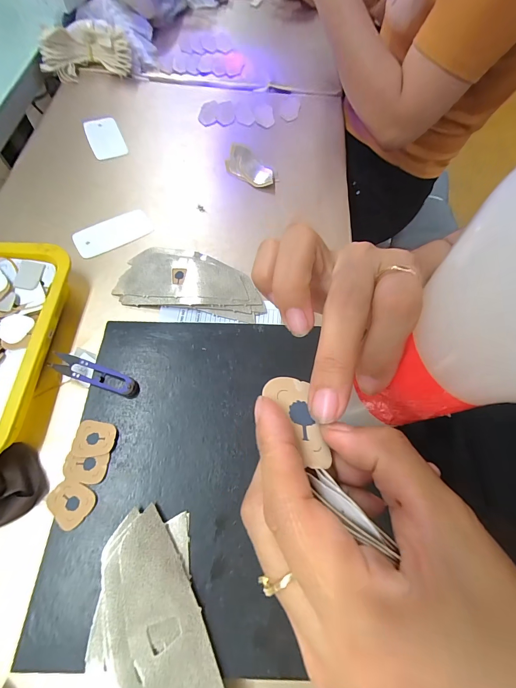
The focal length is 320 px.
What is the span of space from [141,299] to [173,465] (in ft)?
0.668

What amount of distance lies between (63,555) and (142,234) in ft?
1.253

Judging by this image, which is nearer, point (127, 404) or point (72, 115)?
point (127, 404)

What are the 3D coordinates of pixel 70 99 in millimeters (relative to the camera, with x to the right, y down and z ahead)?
(-330, -429, 561)

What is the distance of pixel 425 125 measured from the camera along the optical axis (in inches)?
18.29

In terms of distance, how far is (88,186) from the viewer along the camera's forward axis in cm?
49.3

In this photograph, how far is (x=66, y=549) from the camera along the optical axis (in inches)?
10.55

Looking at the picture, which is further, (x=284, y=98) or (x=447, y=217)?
(x=447, y=217)

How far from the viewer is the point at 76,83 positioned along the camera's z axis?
58.6cm

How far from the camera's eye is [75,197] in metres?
0.485

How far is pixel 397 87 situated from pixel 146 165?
385mm

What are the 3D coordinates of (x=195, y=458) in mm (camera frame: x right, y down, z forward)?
(-60, 109, 306)

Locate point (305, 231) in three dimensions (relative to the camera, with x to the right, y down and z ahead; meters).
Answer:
(0.021, -0.050, 0.143)

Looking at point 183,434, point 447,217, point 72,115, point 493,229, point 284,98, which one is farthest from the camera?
point 447,217

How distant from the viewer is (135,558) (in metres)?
0.254

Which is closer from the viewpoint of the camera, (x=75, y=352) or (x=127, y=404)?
(x=127, y=404)

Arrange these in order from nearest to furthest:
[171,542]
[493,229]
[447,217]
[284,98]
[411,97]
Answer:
[493,229] < [171,542] < [411,97] < [284,98] < [447,217]

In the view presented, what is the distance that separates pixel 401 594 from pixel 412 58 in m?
0.574

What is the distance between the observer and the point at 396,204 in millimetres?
641

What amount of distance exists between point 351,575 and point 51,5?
999mm

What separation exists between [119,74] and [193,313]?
1.737 ft

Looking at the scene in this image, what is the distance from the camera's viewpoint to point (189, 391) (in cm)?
33.4

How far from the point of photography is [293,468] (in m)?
0.102
